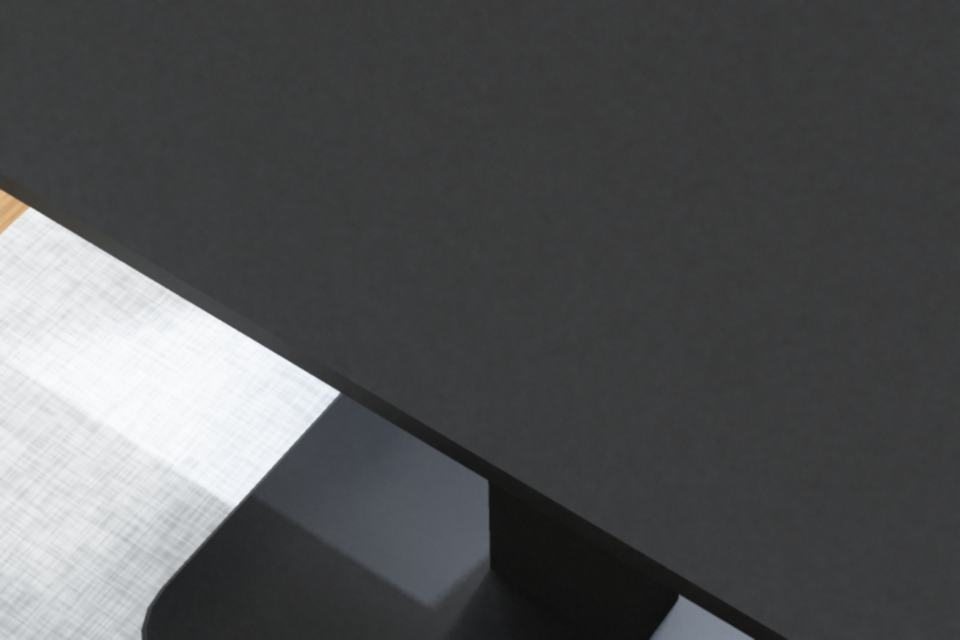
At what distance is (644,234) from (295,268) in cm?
14.0

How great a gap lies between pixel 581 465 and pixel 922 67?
19.5cm

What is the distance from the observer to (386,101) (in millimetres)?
433

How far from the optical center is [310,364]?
1.817 ft

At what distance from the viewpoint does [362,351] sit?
52.7cm

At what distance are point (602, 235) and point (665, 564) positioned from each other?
12.3cm

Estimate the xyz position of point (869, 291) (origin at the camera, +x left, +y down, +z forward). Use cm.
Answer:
(-7.8, -0.6, 37.4)

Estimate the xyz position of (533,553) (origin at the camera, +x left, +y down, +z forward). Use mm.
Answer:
(-16, 71, 572)

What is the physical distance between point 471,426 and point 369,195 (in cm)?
8.3

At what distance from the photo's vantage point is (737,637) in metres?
0.58

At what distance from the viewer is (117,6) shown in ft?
1.57

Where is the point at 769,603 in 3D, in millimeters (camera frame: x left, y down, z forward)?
(-75, 73, 484)

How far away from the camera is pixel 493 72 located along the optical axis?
1.314 ft

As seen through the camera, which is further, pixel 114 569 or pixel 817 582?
pixel 114 569

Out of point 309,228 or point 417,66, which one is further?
point 309,228

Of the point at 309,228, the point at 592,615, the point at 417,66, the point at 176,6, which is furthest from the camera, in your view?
the point at 592,615

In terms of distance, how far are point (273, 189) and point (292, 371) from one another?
17.4 centimetres

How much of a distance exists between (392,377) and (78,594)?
5.95 inches

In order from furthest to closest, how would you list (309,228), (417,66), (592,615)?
(592,615)
(309,228)
(417,66)

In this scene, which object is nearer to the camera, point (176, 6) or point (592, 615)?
point (176, 6)

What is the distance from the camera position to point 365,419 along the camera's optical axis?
0.64 m

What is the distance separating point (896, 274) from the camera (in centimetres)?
36.6

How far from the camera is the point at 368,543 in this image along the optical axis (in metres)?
0.60
